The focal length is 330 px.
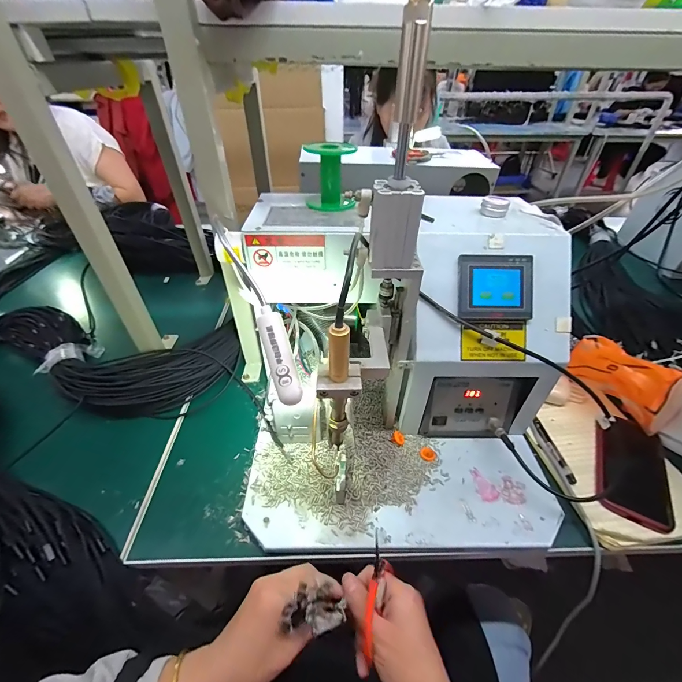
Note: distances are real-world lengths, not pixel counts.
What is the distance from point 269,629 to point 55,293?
1.033 metres

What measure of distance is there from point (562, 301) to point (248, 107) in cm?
63.0

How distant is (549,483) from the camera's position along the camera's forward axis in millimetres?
442

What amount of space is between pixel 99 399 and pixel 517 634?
0.757 metres

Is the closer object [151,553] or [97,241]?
[151,553]

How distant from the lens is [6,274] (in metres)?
0.863

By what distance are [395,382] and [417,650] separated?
264 millimetres

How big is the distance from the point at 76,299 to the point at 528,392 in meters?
1.132

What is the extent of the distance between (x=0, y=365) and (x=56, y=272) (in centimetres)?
35.9

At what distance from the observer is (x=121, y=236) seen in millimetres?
859

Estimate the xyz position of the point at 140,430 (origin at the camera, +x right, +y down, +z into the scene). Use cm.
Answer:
(-30.9, 13.9, 51.0)

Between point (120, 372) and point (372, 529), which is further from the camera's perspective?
point (120, 372)

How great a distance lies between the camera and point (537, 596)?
952 mm

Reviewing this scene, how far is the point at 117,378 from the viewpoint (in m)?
0.530

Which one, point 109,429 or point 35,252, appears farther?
point 35,252

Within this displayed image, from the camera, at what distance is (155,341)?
23.43 inches

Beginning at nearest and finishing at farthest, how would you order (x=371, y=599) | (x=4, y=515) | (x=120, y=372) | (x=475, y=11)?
1. (x=371, y=599)
2. (x=475, y=11)
3. (x=4, y=515)
4. (x=120, y=372)

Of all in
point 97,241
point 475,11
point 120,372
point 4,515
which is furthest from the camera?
point 120,372

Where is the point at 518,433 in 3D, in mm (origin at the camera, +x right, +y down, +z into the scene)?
(261, 136, 487)

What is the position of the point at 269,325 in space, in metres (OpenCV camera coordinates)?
(-0.062, -0.013, 0.289)

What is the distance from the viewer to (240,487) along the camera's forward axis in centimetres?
44.3

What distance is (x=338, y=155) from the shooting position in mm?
429

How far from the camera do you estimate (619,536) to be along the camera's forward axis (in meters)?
0.389
